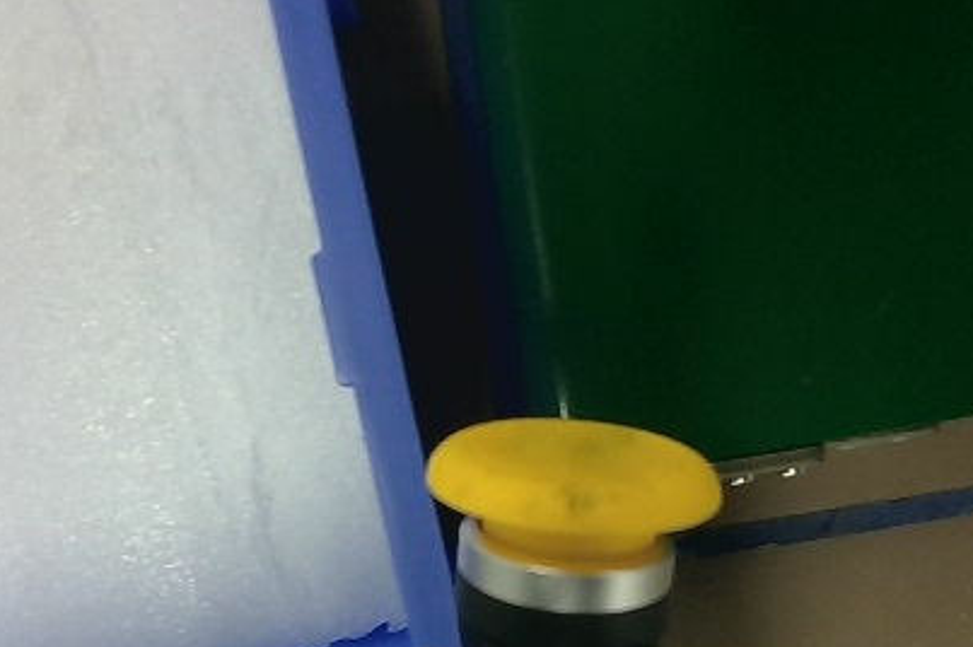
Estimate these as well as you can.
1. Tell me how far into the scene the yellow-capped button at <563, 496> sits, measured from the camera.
Close to 15.2 cm.
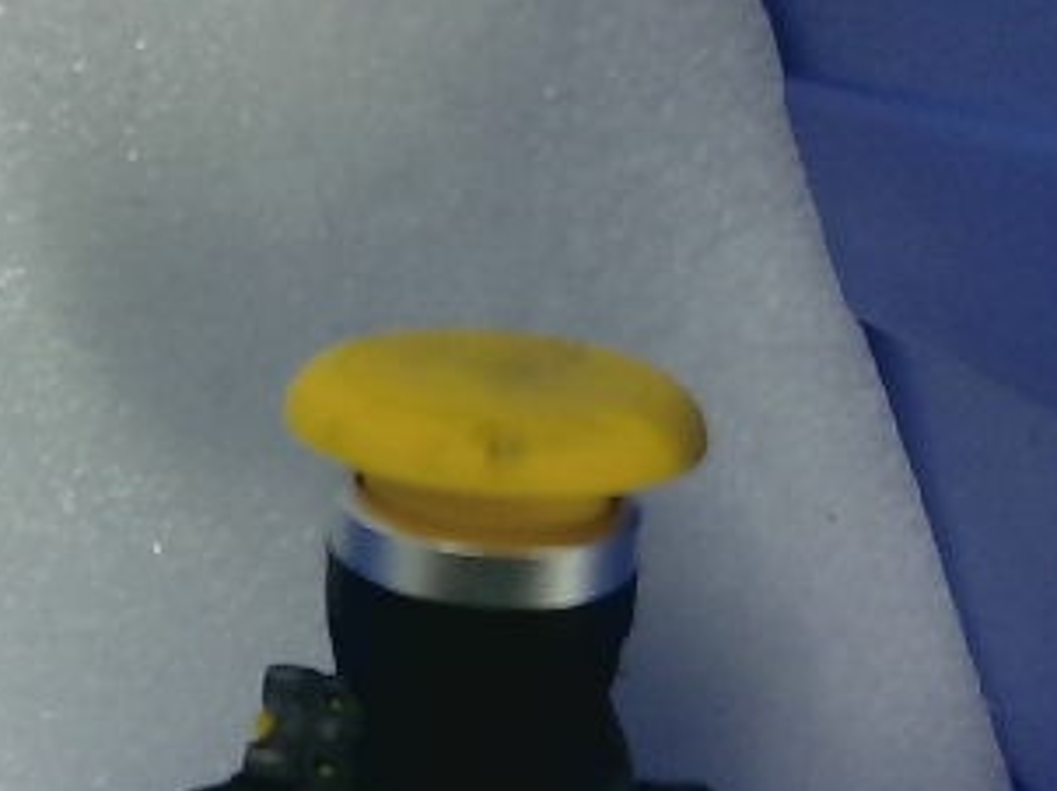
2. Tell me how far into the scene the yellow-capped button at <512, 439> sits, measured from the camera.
Close to 15.2 cm.
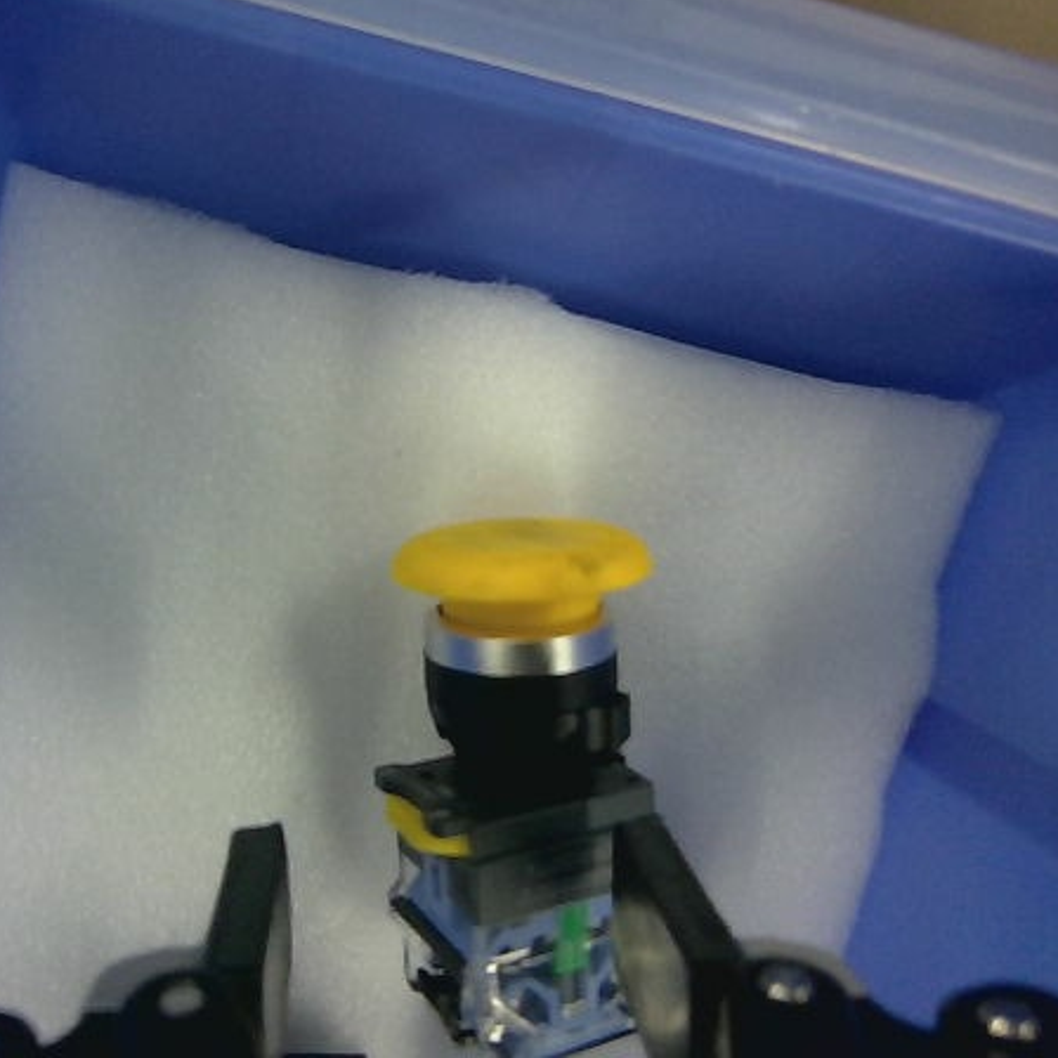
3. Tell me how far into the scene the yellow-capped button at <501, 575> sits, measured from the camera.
Close to 16.2 cm.
